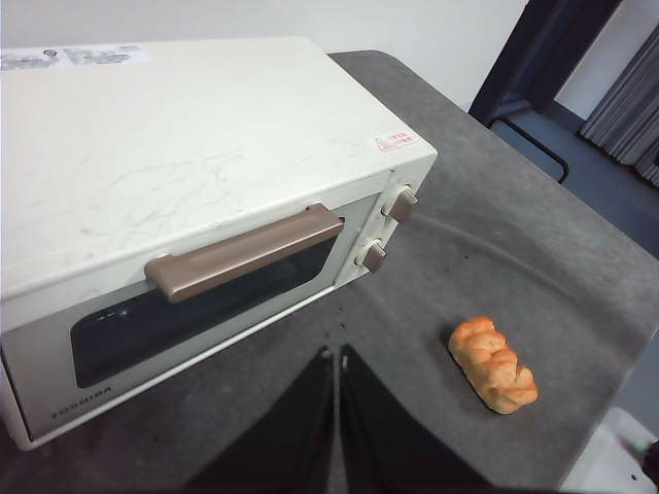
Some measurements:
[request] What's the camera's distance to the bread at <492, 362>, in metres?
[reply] about 0.497 metres
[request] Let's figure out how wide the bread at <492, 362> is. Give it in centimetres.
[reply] about 6.0 centimetres
